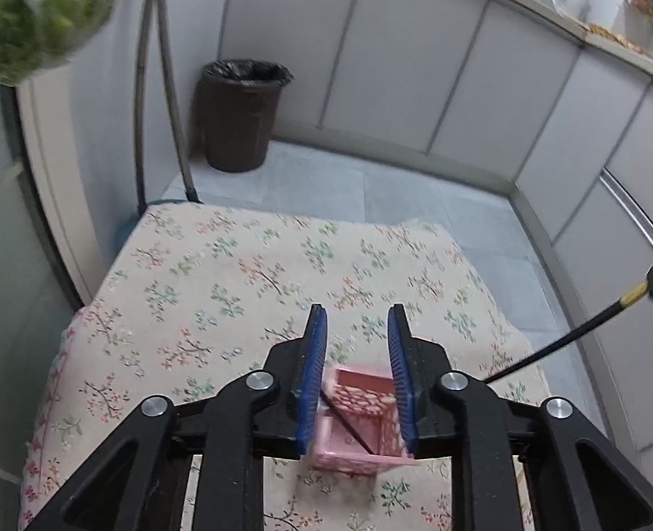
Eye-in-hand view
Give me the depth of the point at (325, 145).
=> Depth: 47.6 in.
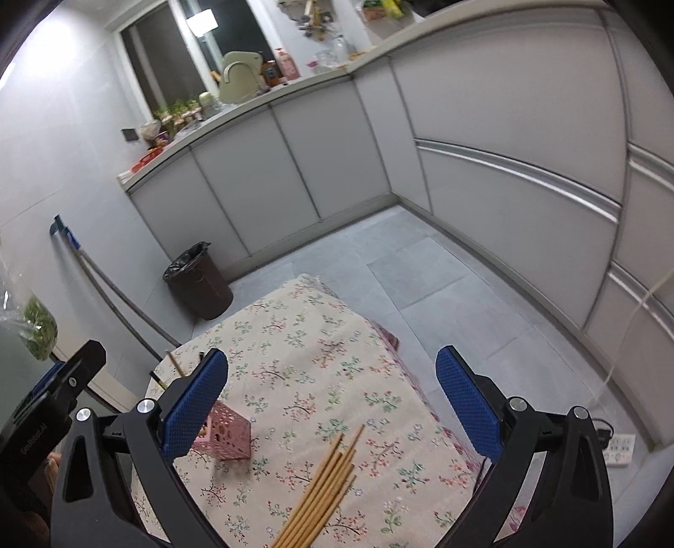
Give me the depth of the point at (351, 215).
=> Depth: 52.6 in.
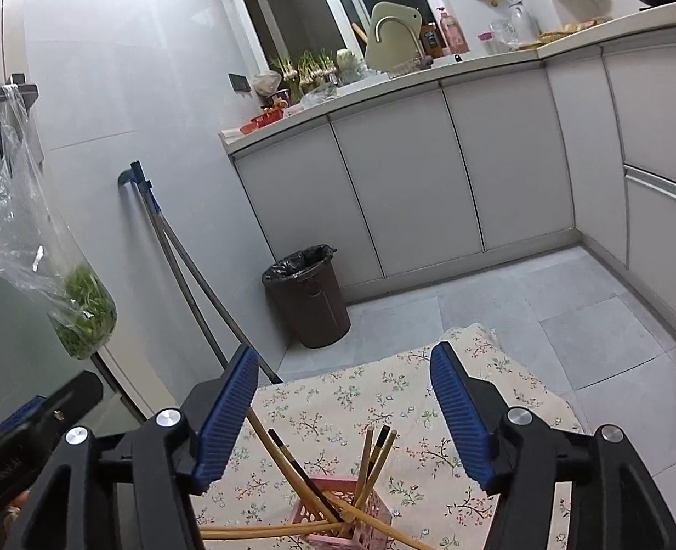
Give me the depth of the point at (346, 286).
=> Depth: 54.2 in.
